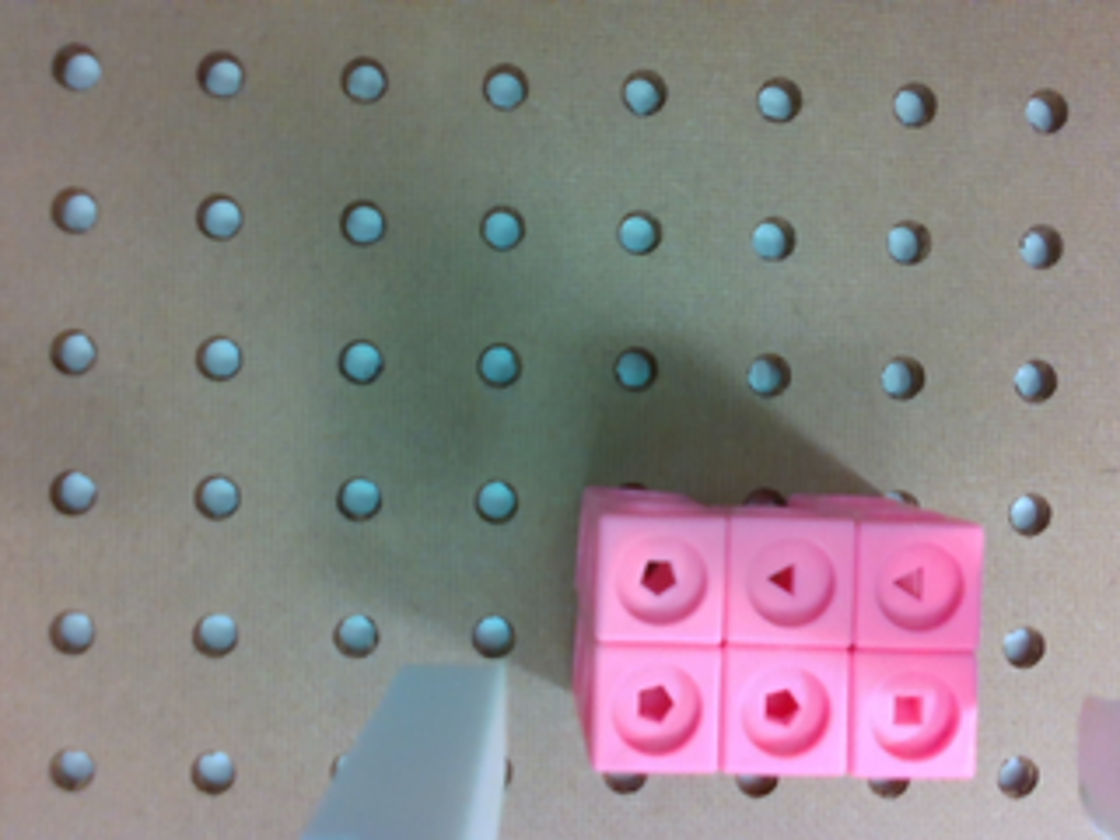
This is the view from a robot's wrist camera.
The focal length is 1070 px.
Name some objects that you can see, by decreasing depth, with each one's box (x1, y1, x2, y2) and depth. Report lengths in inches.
1. pink plastic block: [721, 648, 850, 777], 6.7 in
2. pink plastic block: [850, 651, 976, 777], 6.7 in
3. pink plastic block: [578, 644, 721, 774], 6.6 in
4. pink plastic block: [578, 490, 728, 644], 6.6 in
5. pink plastic block: [854, 518, 984, 651], 6.6 in
6. pink plastic block: [724, 508, 854, 648], 6.5 in

